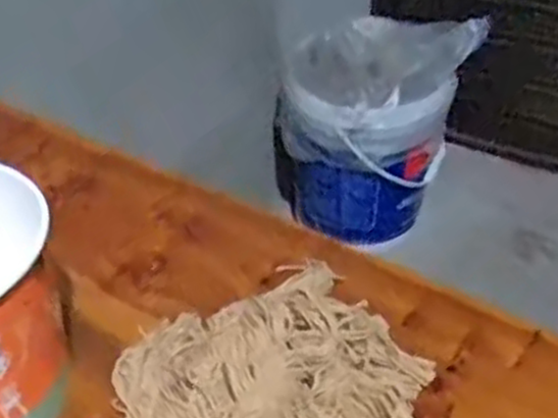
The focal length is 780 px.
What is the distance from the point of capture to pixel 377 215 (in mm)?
1539

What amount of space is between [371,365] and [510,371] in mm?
91

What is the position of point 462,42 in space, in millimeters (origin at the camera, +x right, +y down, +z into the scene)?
(346, -311, 1526)

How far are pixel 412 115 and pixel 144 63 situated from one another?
0.587 meters

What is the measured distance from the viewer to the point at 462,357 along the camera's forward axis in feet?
1.718

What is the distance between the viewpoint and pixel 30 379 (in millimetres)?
464

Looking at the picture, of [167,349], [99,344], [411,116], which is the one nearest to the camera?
[167,349]

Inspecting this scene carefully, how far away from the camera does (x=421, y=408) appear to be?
1.604ft

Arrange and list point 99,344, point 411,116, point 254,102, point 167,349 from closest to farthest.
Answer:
point 167,349, point 99,344, point 411,116, point 254,102

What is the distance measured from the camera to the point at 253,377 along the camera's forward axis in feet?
1.468

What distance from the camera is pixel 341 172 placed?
150.3 cm

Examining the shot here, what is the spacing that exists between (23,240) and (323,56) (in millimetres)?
1154

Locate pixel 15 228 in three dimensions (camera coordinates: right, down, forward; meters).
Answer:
(-0.153, 0.012, 0.455)

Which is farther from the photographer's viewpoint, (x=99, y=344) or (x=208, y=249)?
(x=208, y=249)

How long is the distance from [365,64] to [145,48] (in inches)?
17.91

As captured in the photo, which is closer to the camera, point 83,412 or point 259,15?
point 83,412

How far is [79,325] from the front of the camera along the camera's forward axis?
1.864 feet

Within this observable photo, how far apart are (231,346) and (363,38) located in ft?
3.810

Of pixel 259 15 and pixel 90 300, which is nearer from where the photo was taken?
pixel 90 300

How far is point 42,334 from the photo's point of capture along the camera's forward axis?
46.5 centimetres

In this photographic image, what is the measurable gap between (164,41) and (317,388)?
126.7 cm

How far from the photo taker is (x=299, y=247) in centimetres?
62.8

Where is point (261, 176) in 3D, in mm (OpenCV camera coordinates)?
(-38, -66, 1716)
